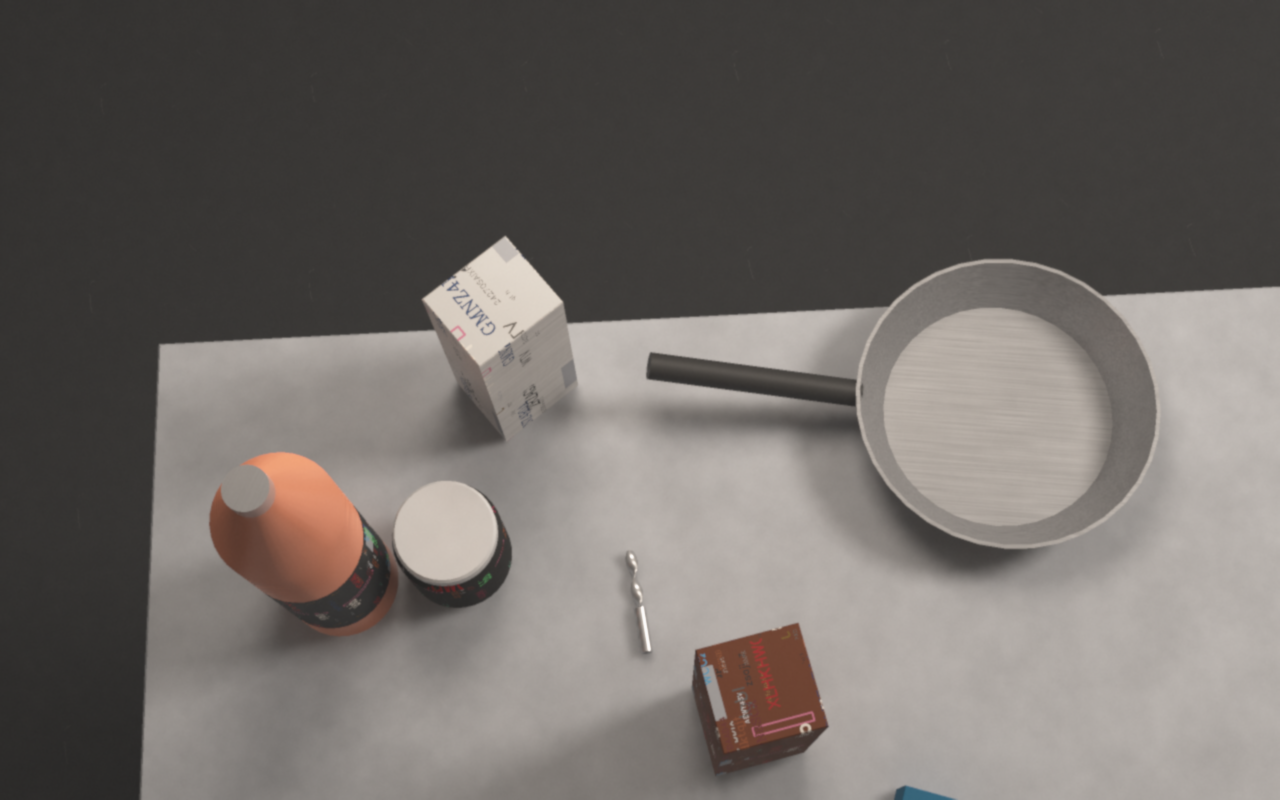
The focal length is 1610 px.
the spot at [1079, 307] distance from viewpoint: 4.3 ft
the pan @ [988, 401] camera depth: 4.3 ft
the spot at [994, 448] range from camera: 4.3 ft
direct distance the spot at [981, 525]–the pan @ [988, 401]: 0.3 ft
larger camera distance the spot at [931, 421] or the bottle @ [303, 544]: The spot at [931, 421]
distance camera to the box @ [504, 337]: 3.7 ft
